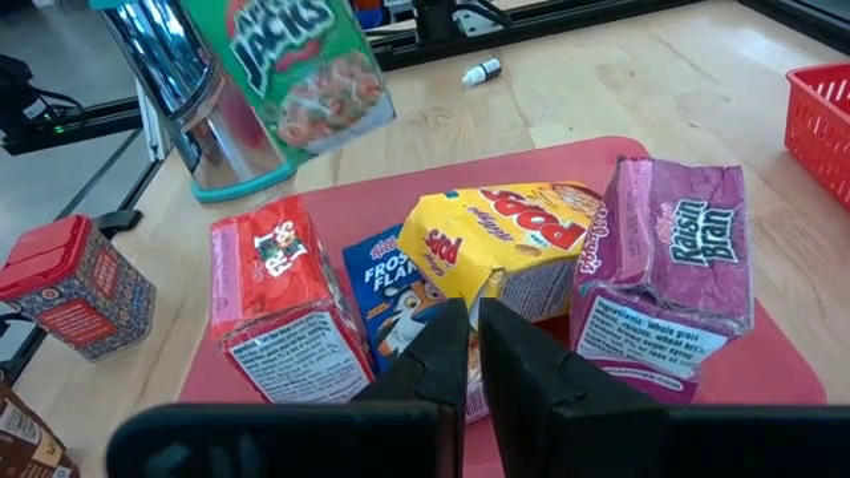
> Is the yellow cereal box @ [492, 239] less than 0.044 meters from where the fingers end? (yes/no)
No.
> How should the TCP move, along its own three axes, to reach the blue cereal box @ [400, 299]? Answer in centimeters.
Left by 2.5 centimeters, down by 5.8 centimeters, forward by 11.6 centimeters.
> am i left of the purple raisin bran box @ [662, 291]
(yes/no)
Yes.
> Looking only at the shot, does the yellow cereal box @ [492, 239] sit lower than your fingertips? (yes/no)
No.
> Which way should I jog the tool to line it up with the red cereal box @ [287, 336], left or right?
Left.
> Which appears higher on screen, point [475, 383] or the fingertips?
The fingertips.
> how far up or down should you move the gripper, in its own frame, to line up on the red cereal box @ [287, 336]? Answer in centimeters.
Down by 2.7 centimeters.
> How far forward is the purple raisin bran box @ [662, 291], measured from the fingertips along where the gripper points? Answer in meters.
About 0.013 meters.
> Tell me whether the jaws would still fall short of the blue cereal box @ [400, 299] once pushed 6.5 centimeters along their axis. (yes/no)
Yes.
